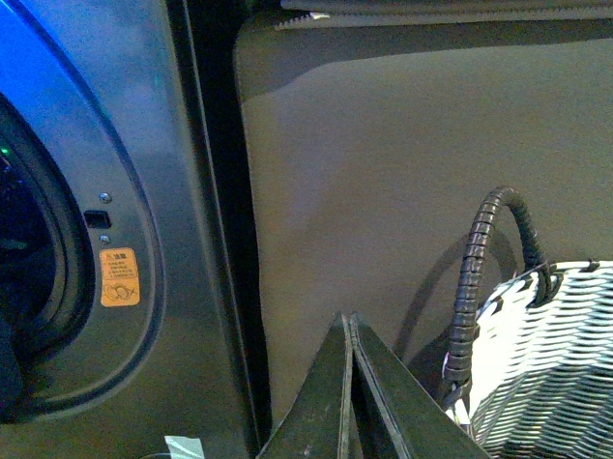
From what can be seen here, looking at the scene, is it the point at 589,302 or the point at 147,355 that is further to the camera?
the point at 147,355

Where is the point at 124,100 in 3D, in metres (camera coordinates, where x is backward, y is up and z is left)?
(-0.250, 0.085, 0.119)

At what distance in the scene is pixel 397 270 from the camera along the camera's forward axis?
12.89 inches

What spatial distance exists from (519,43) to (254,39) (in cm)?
16.8

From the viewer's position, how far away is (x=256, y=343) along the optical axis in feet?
1.33

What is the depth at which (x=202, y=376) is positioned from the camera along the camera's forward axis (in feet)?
1.26

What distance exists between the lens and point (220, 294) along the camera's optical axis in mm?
336

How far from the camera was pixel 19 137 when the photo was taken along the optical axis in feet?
0.90

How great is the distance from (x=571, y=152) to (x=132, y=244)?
340 mm

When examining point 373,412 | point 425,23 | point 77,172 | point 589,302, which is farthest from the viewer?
point 589,302

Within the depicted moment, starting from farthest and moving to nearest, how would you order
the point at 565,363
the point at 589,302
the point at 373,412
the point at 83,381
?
the point at 83,381 → the point at 565,363 → the point at 589,302 → the point at 373,412

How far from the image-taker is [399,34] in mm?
242

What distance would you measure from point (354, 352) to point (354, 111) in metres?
0.21

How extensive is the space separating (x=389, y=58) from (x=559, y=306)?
0.24 meters

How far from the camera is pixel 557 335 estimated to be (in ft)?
1.10

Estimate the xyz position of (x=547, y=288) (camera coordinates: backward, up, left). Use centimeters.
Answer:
(-28.4, -4.4, -18.0)

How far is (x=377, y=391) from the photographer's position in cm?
7.0

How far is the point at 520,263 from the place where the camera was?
0.32m

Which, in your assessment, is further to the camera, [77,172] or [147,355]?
[147,355]

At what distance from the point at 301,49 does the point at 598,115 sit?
20.3 cm

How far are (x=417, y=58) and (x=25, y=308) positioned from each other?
420 millimetres

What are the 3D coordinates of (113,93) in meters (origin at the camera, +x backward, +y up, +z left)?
(-0.249, 0.088, 0.125)

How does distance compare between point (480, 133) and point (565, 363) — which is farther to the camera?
point (565, 363)
